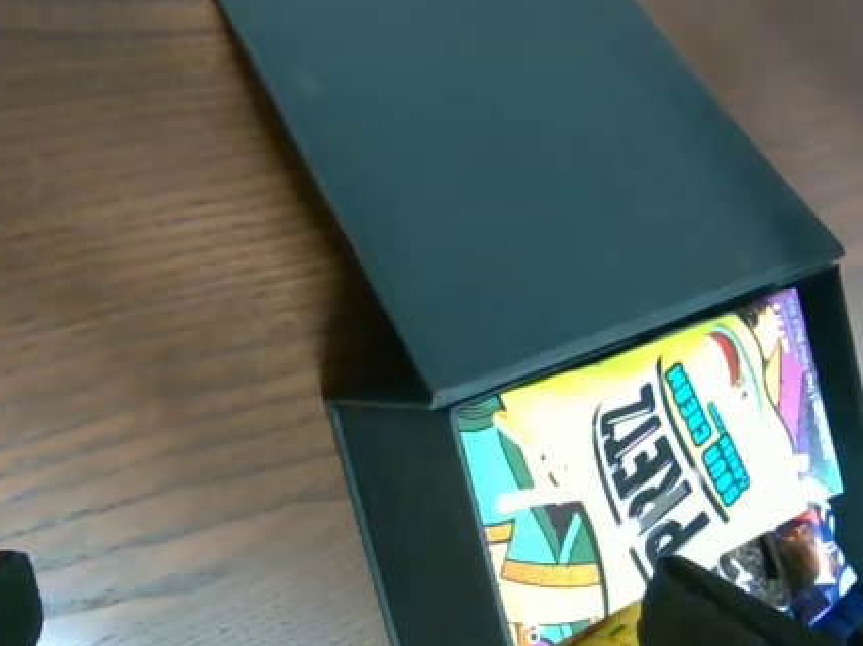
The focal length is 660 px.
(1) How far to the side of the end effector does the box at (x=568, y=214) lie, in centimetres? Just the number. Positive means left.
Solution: -8.0
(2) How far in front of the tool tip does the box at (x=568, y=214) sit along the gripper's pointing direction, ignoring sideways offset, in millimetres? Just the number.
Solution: 153
